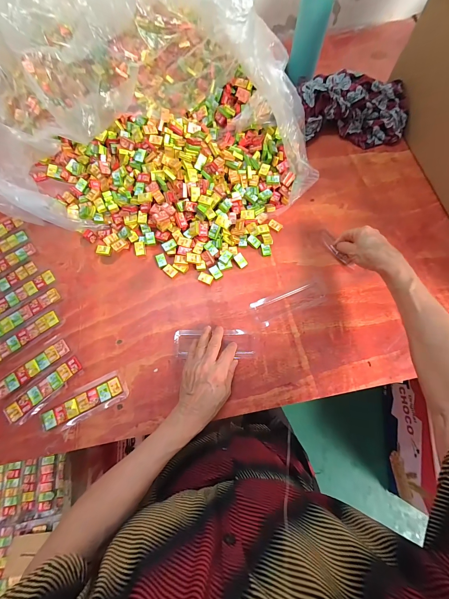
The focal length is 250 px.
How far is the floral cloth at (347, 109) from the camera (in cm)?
54.5
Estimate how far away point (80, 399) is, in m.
0.38
